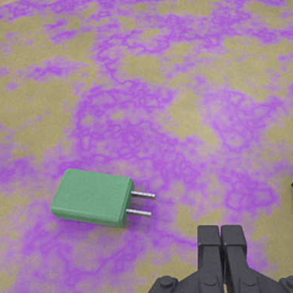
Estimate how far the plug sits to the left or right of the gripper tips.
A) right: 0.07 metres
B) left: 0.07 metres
B
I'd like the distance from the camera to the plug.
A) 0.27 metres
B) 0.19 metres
B
